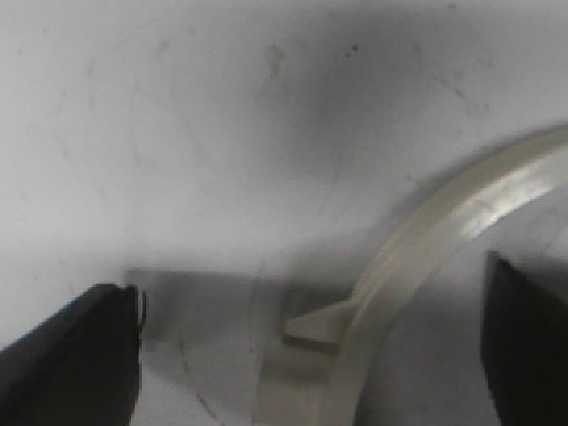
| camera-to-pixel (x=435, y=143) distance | 5in. |
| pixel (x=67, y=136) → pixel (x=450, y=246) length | 3in. |
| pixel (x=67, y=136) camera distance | 5in. |
